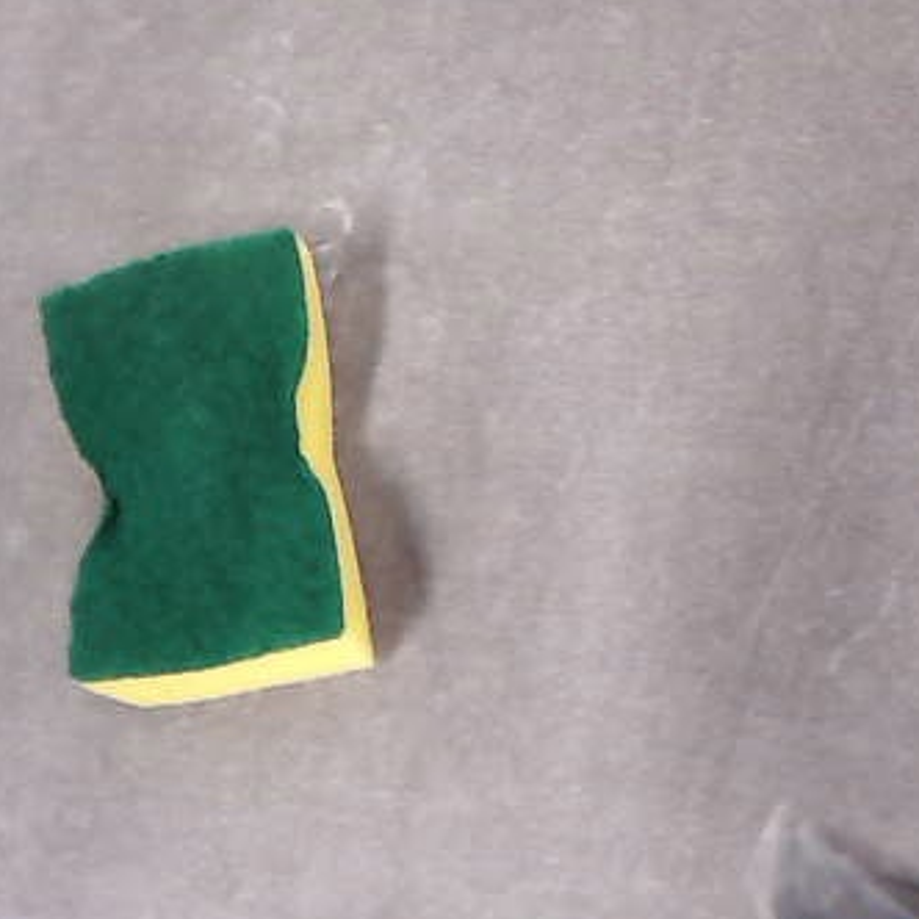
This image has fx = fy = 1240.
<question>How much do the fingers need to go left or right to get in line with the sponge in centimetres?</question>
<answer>2.9 to the left</answer>
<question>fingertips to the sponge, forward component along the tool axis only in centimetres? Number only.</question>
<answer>12.7</answer>
